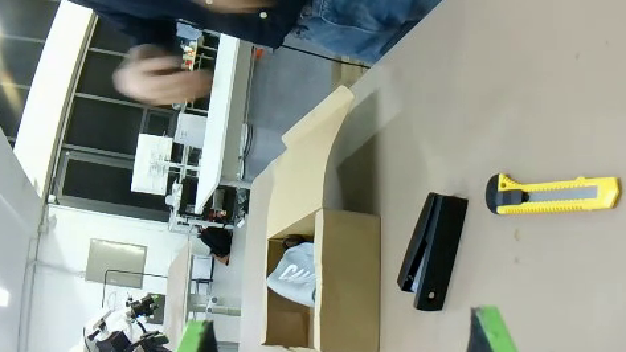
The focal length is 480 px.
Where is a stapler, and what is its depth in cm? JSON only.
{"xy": [433, 250], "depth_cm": 46.7}
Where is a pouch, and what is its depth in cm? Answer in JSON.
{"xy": [294, 273], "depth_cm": 73.0}
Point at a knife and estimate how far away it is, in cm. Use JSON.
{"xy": [555, 192], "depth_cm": 36.0}
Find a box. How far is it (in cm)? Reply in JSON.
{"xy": [343, 285], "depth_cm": 58.9}
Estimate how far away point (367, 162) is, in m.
0.697
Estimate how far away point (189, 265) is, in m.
2.349
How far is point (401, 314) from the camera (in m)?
0.552
